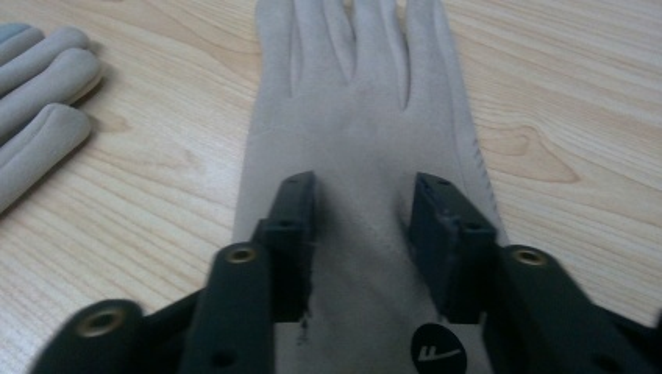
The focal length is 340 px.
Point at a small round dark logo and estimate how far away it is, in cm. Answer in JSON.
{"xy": [437, 349], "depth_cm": 7.4}
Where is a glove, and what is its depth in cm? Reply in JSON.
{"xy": [49, 67], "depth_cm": 13.4}
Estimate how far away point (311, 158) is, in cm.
9.8
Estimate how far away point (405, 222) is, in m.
0.09
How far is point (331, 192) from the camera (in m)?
0.09
